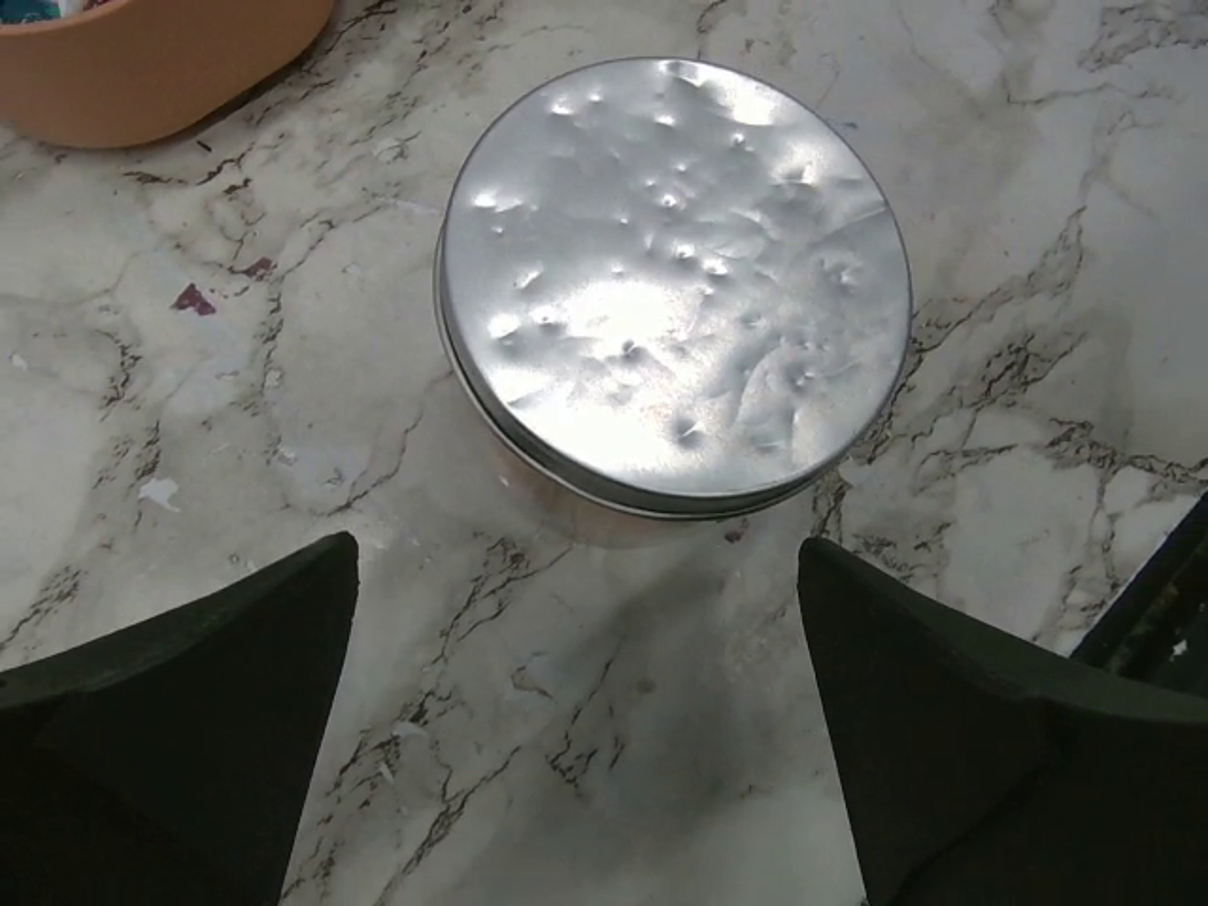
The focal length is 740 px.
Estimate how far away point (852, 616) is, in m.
0.117
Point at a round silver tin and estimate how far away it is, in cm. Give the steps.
Location: (672, 274)
Endpoints: (479, 144), (861, 430)
Size in the image = sqrt((861 - 479)^2 + (430 - 144)^2) = 477 px
True size: about 7.9 cm
Distance from the camera = focal length * true size / size in the image = 740 * 7.9 / 477 = 12.3 cm
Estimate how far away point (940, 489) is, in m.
0.194
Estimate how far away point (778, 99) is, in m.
0.135
